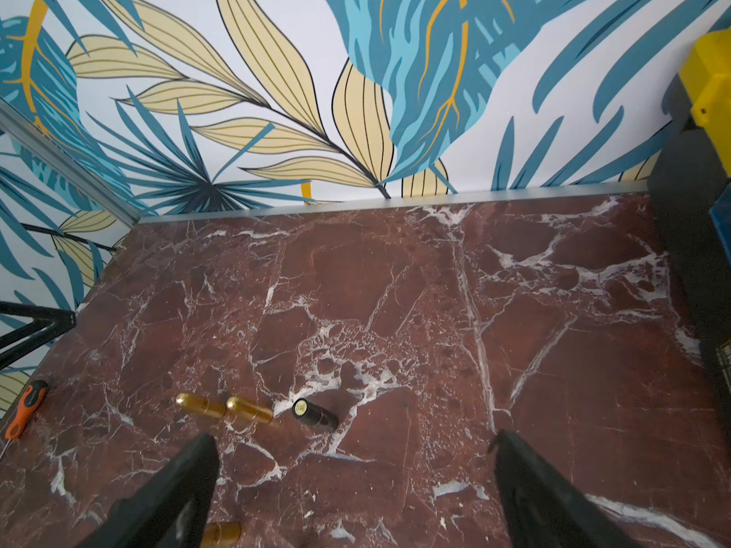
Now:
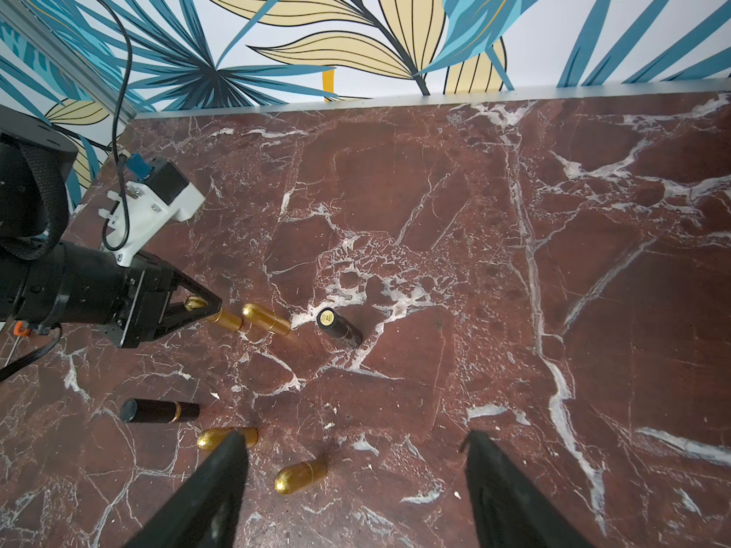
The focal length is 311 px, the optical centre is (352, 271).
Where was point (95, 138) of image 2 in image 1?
[102, 241]
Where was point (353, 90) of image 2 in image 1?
[328, 196]
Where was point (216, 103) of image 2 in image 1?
[211, 208]
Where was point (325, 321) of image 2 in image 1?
[299, 410]
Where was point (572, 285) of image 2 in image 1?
[514, 362]
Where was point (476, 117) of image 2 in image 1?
[428, 218]
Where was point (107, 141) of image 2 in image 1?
[112, 243]
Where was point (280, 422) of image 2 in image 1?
[262, 513]
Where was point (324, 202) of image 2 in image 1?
[303, 294]
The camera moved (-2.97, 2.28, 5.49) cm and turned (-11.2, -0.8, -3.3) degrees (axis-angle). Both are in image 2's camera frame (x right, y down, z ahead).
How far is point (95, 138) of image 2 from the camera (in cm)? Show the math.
In image 1: (102, 241)
Lens distortion: small, but non-square pixels can throw off triangulation
Depth ≈ 67.0 cm
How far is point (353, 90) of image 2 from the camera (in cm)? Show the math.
In image 1: (328, 196)
Lens distortion: small, but non-square pixels can throw off triangulation
Depth ≈ 48.8 cm
